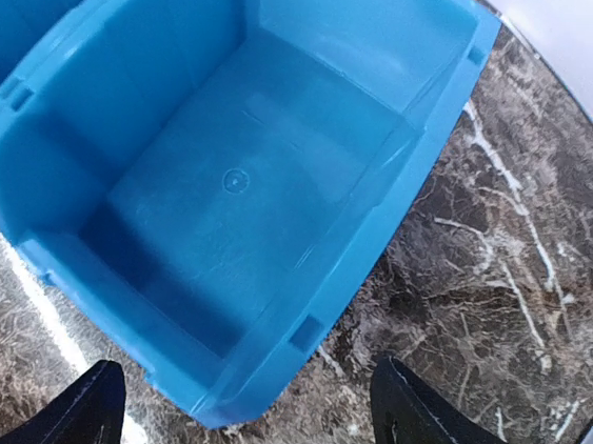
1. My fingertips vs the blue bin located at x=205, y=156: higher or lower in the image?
Lower
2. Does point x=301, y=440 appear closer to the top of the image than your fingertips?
No
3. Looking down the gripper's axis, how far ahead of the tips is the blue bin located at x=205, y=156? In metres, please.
About 0.160 m
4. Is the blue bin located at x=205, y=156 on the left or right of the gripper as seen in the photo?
Left
